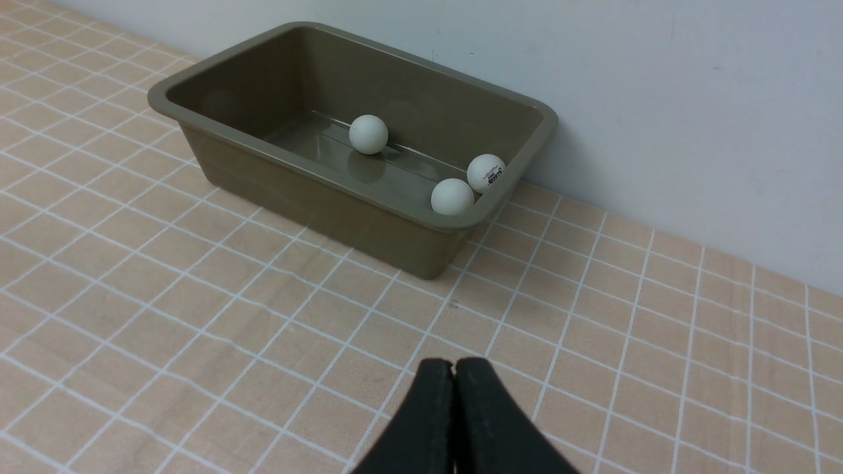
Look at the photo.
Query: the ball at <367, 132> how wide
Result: 3.9cm
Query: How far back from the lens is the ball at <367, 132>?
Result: 60.0cm
